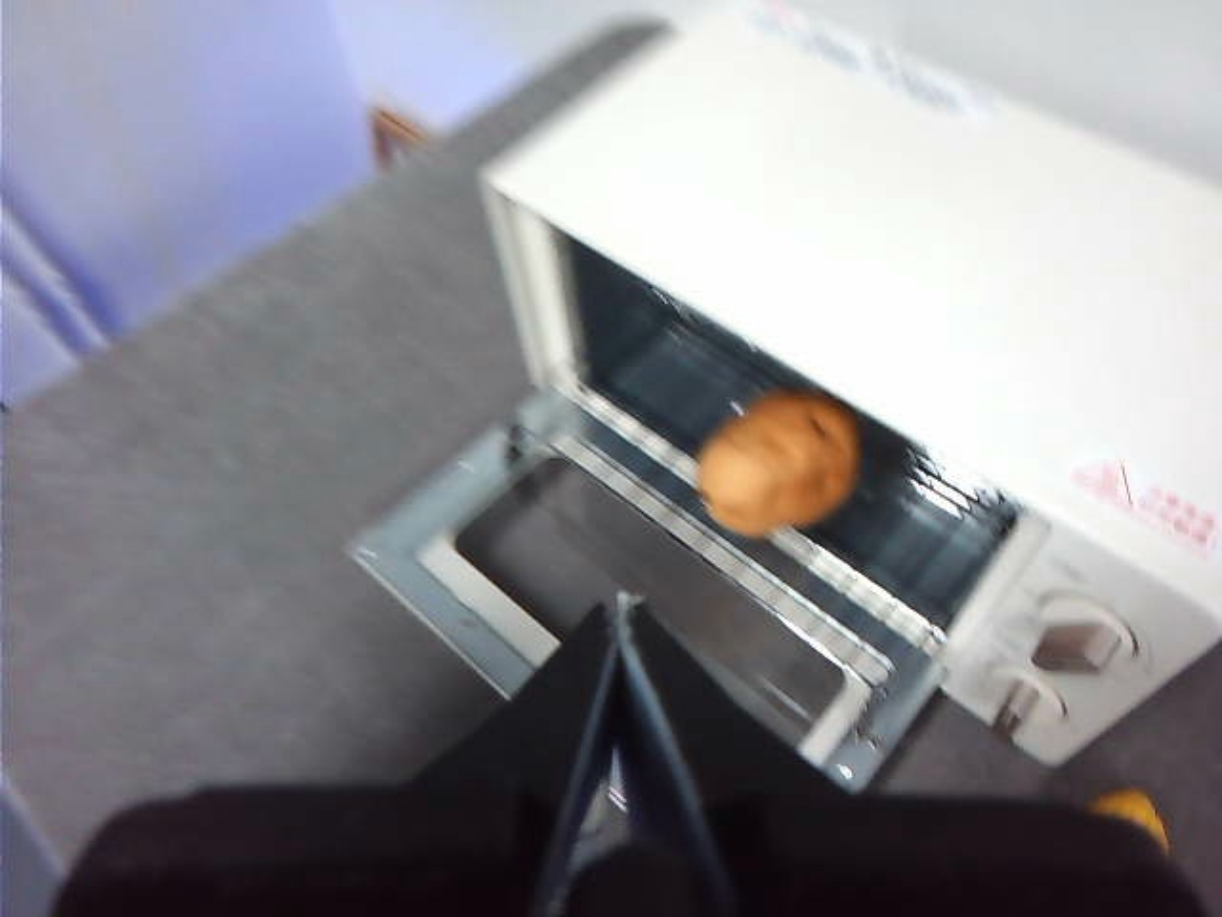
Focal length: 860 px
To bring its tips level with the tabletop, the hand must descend 36.6 centimetres.
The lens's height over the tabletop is 49.2 centimetres.
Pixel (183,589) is 0.0 centimetres above the tabletop.
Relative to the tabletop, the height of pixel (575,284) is 15.1 centimetres.
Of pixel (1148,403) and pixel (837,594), pixel (837,594) is lower.
